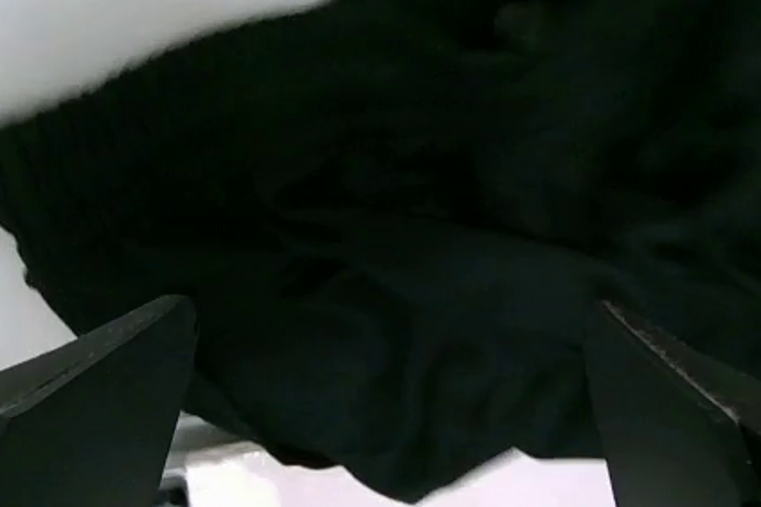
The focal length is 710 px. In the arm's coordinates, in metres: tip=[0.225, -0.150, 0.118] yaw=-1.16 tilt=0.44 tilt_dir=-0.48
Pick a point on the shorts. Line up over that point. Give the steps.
Shorts: at (533, 157)
Where the gripper would land: (299, 138)
Error right in the image: about 0.074 m
Error up in the image: about -0.014 m
Image right, in the arm's axes = (cos(yaw), sin(yaw)) = (cos(-1.16), sin(-1.16)) = (0.399, -0.917)
Image up, in the arm's axes = (-sin(yaw), cos(yaw)) = (0.917, 0.399)
Move = error right * image right + error up * image up = 0.074 * (0.399, -0.917) + (-0.014) * (0.917, 0.399) = (0.017, -0.073) m
Target = tip + move = (0.225, -0.150) + (0.017, -0.073) = (0.242, -0.223) m
Distance to move = sqrt(0.017^2 + (-0.073)^2) = 0.075 m
Lined up before the move (within 0.02 m)? 0.075 >= 0.02, so no
